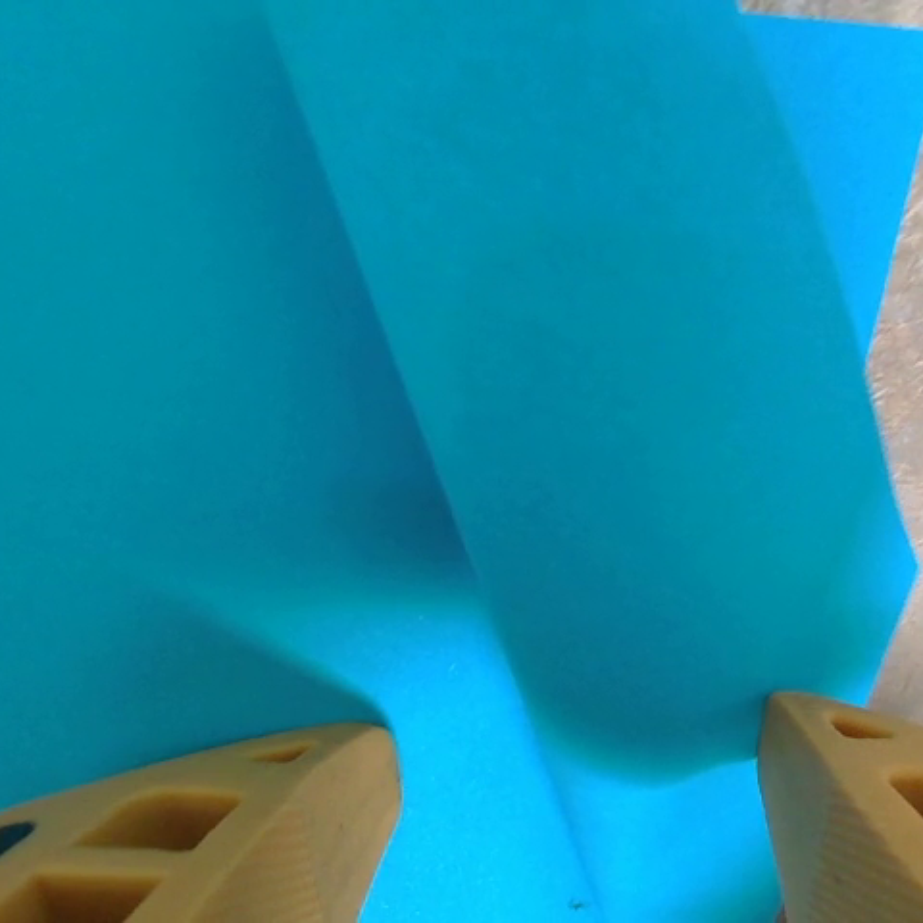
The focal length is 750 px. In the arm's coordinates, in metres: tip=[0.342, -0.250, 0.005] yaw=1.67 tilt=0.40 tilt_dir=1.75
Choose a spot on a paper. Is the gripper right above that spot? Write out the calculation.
Paper: pixel (518, 385)
Where the gripper would land: (551, 722)
Offset right in the image: about -0.003 m
Offset up in the image: about 0.044 m
Image right, in the arm's axes = (cos(yaw), sin(yaw)) = (cos(1.67), sin(1.67)) = (-0.099, 0.995)
Image up, in the arm's axes = (-sin(yaw), cos(yaw)) = (-0.995, -0.099)
Move = offset right * image right + offset up * image up = -0.003 * (-0.099, 0.995) + 0.044 * (-0.995, -0.099) = (-0.043, -0.007) m
Target = tip + move = (0.342, -0.250) + (-0.043, -0.007) = (0.299, -0.257) m
Distance to move = sqrt((-0.043)^2 + (-0.007)^2) = 0.044 m
Lined up (within 0.02 m)? 0.044 >= 0.02, so no
